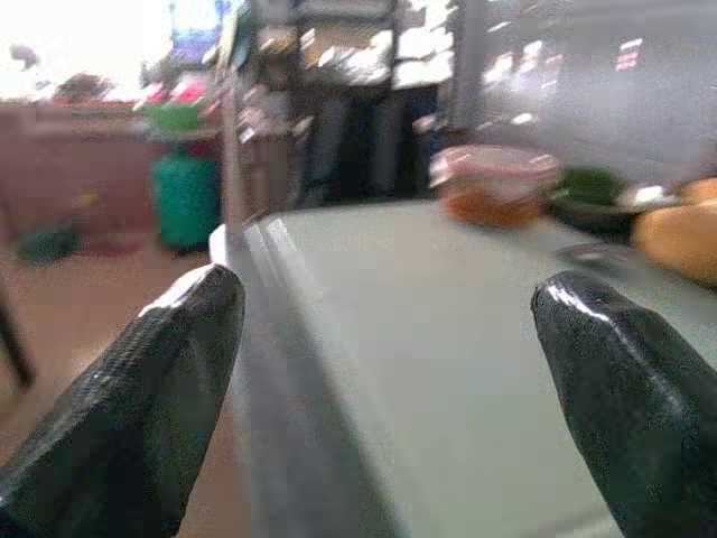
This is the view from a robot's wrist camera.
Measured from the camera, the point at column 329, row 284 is 29 centimeters away.
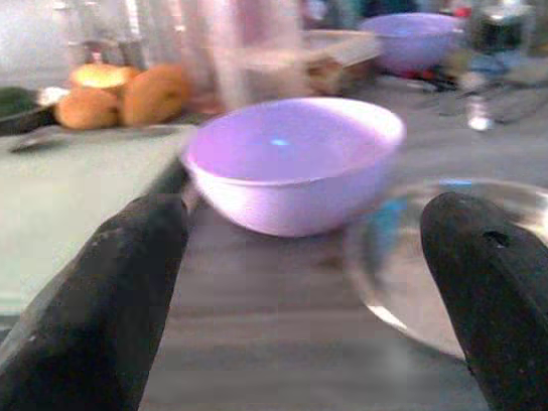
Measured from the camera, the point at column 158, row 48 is 63 centimeters away.
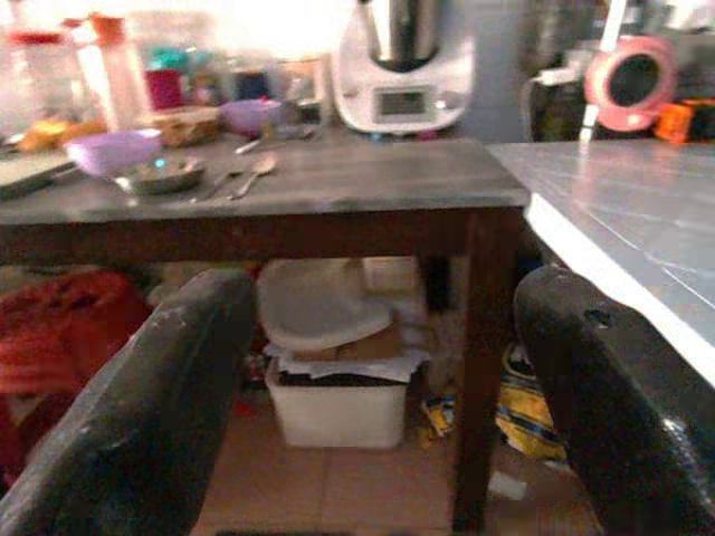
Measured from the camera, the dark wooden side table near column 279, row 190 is 61 centimeters away.
